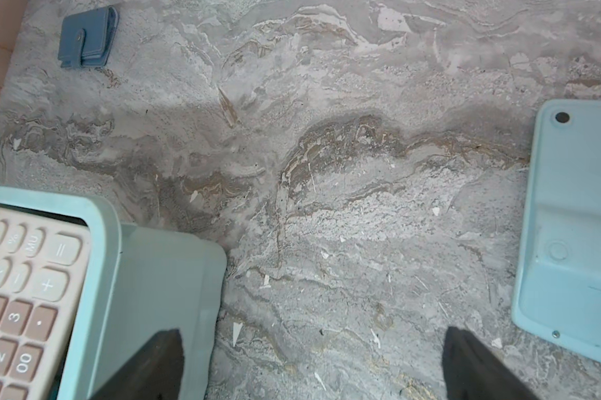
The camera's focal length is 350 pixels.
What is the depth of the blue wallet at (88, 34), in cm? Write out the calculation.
True size ~ 8.3 cm
Opposite edges: (83, 68), (92, 9)
Size in the image = sqrt((92 - 83)**2 + (68 - 9)**2) = 60 px
Depth = focal length * true size / size in the image = 350 * 8.3 / 60 = 48.4 cm
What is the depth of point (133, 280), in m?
0.21
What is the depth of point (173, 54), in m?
0.44
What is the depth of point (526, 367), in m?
0.22
